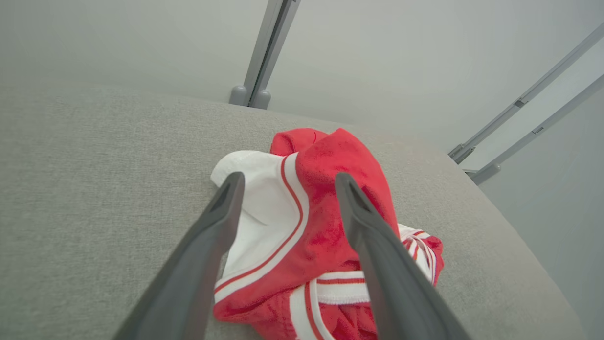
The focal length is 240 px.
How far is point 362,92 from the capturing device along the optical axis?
2.486 ft

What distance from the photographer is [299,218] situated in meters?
0.179

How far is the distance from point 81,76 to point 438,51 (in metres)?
0.936

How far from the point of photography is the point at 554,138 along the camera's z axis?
1031 millimetres

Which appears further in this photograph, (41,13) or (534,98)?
(534,98)

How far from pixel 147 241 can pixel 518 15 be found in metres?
1.061

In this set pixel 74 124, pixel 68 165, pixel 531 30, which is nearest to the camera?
pixel 68 165

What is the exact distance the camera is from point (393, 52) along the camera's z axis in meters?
0.676

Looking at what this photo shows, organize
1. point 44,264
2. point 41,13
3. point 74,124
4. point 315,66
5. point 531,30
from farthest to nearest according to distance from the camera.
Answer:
point 531,30
point 315,66
point 41,13
point 74,124
point 44,264

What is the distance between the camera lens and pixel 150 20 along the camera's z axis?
0.452 metres

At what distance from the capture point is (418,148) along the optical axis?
51.8cm

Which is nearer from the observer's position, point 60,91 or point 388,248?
point 388,248

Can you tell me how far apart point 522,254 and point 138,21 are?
83.5 centimetres

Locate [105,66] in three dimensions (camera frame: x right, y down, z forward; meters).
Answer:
(-0.425, -0.223, 0.489)

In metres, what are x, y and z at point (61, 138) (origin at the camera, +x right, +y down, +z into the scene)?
(-0.221, -0.029, 0.207)

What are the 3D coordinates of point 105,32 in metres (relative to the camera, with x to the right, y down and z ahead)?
(-0.391, -0.273, 0.443)

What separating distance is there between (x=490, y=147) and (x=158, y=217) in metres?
1.489

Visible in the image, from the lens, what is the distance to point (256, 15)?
1.652 feet

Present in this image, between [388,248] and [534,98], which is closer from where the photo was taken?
[388,248]

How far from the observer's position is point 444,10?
618 millimetres

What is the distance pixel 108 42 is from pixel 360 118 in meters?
0.713

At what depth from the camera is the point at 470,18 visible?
65.7 cm

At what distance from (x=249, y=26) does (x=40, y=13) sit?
1.263 feet
